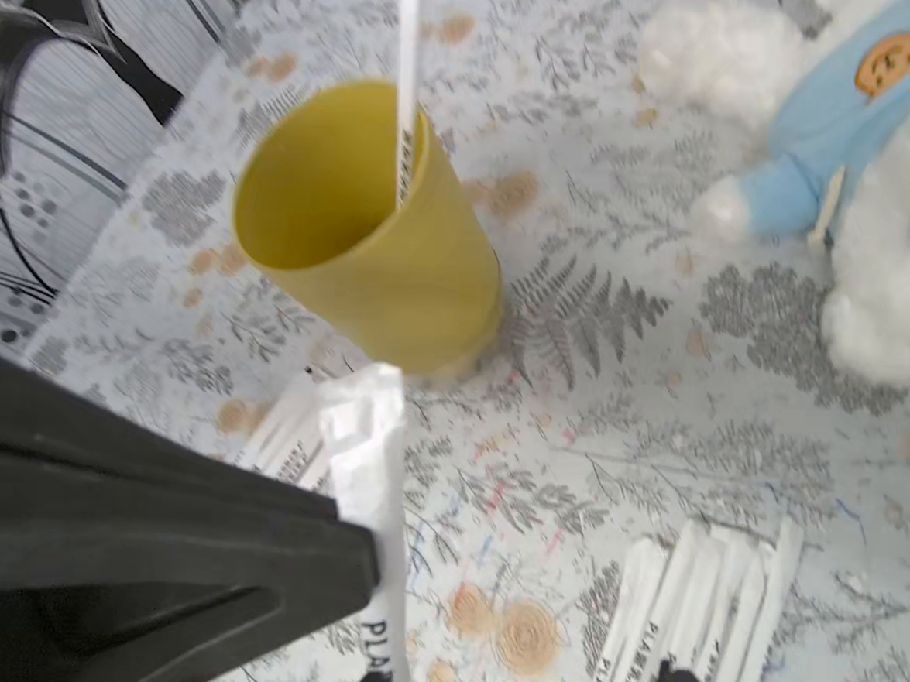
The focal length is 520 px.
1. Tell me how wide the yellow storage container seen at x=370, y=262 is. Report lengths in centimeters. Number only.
10.0
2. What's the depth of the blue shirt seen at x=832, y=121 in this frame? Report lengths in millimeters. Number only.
284
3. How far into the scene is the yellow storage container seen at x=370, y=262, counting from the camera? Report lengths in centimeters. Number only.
24.8
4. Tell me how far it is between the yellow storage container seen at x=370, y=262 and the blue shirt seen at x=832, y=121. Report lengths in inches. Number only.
10.1
